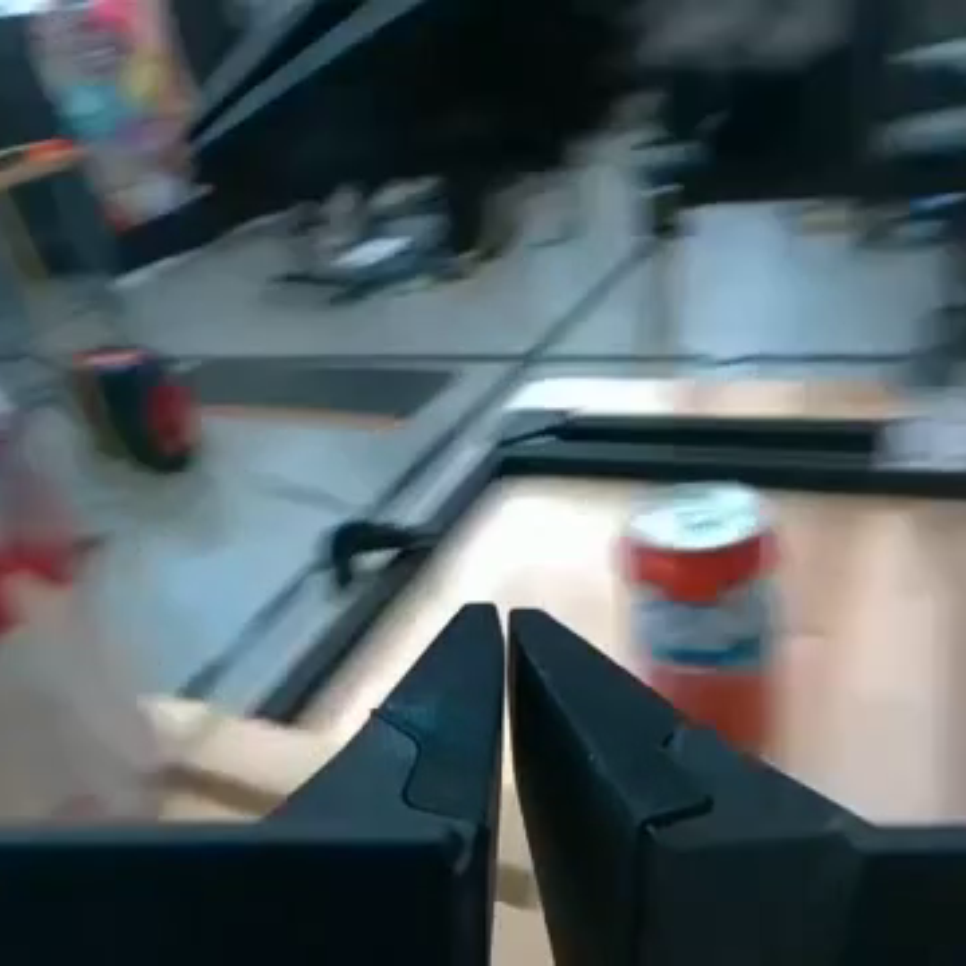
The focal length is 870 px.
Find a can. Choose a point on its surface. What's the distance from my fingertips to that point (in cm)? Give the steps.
Where the fingertips would meet: at (504, 643), depth ≈ 11.0 cm
Can: at (699, 535), depth ≈ 36.4 cm
Ahead = object depth - fingertip depth = 36.4 - 11.0 = 25.4 cm
Right of the fingertips ≈ 10.5 cm
Down from the fingertips ≈ -0.1 cm
Distance = √(ahead² + right² + down²) = √(25.4² + 10.5² + (-0.1)²) = 27.5 cm
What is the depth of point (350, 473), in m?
2.714
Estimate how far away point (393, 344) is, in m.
3.670
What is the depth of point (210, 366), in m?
3.886
